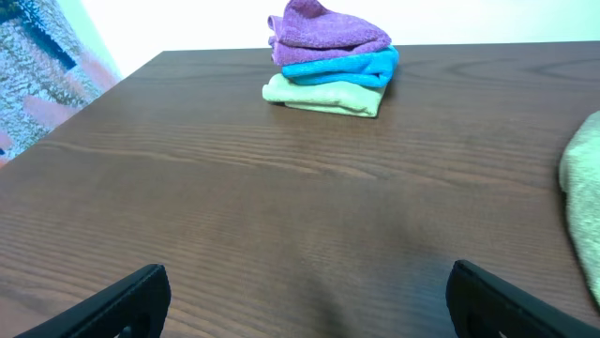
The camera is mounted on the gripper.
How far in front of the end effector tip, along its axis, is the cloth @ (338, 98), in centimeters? 31.4
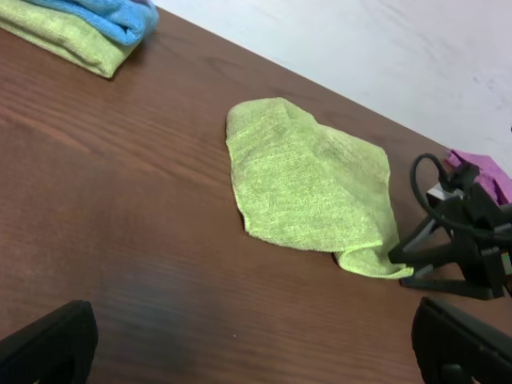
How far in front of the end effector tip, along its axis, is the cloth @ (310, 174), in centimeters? 23.7
